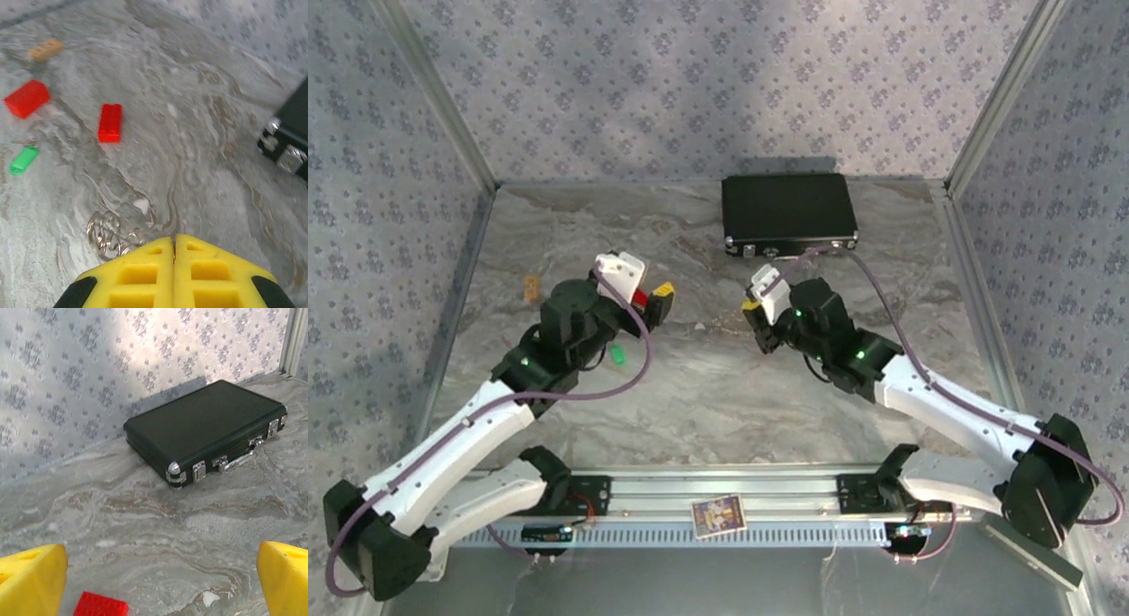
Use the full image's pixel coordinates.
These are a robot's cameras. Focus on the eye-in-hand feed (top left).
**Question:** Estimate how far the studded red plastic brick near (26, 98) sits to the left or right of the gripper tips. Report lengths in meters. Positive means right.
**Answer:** -0.222

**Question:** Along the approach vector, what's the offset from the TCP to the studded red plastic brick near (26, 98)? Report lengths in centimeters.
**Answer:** 31.4

